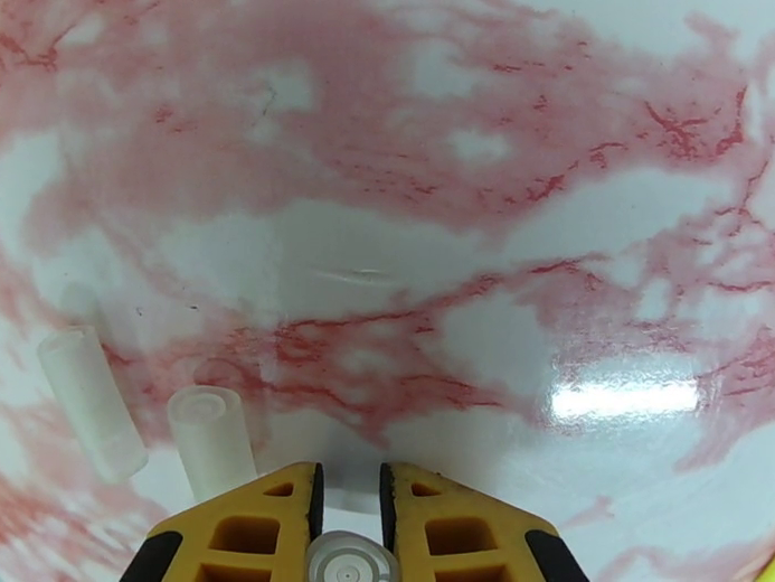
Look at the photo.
- Can you confirm the loose cap at pixel column 93, row 401 lies to the right of the end effector?
- no
- Find how much the loose cap at pixel column 93, row 401 is above or below the end effector axis, per the wrist camera.
- That's 0.013 metres up, gripper frame.
- Tell me how far into the scene the loose cap at pixel column 93, row 401 sits, measured from the camera.
- Roughly 0.090 metres.
